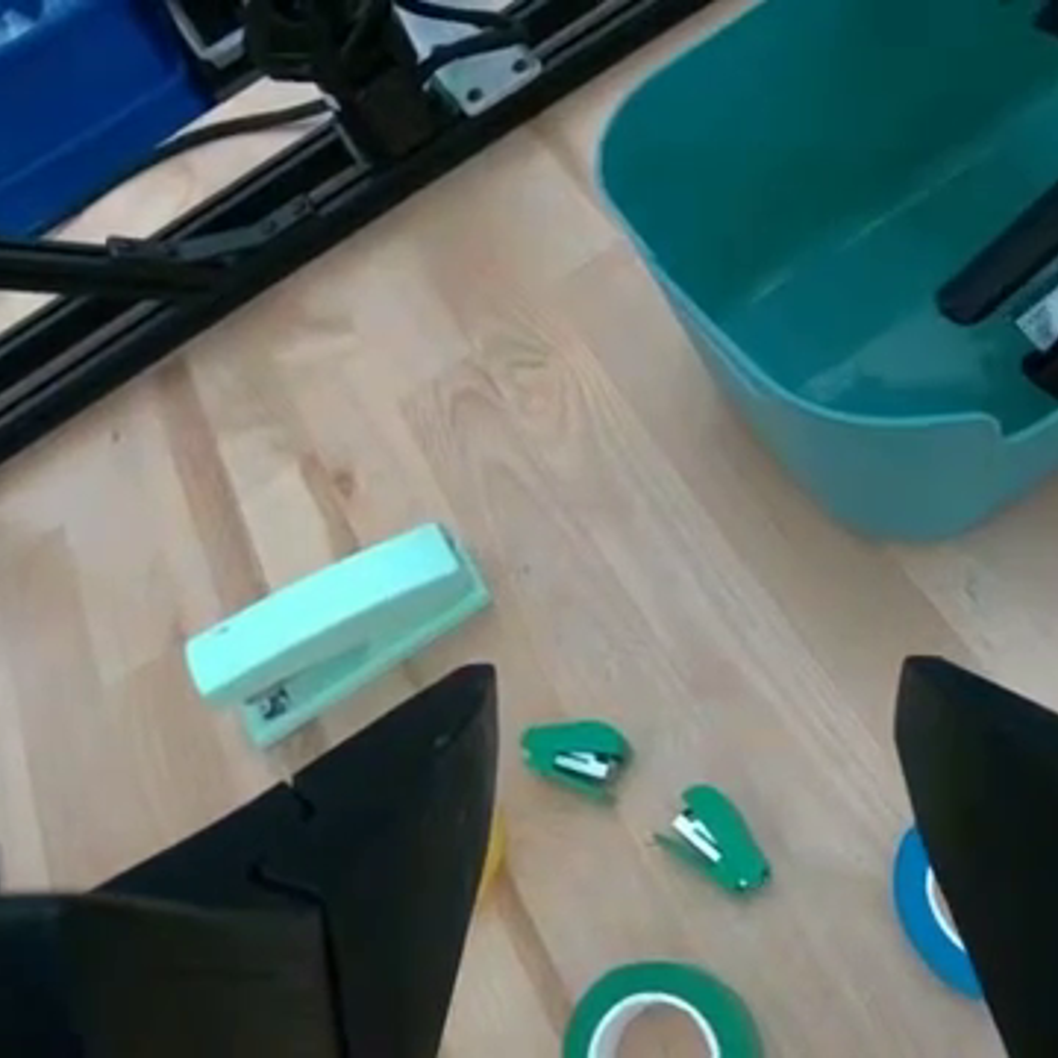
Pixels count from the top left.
What's the spatial distance between the mint-green stapler at (336, 630) and the blue tape at (915, 927) in centimetres?
23.4
Can you estimate how long the mint-green stapler is in centimetres?
11.5
